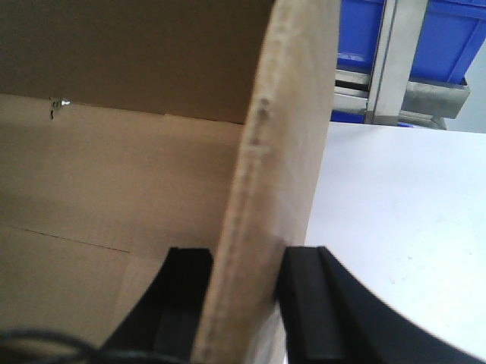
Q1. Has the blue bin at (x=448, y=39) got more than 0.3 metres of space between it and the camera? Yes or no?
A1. Yes.

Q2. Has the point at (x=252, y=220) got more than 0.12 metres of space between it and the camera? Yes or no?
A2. No.

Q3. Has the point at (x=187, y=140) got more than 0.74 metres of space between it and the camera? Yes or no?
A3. No.

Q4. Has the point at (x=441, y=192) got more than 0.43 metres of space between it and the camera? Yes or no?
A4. Yes.

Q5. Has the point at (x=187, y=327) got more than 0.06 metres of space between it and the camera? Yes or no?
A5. Yes.

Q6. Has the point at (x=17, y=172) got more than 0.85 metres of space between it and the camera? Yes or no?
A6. No.

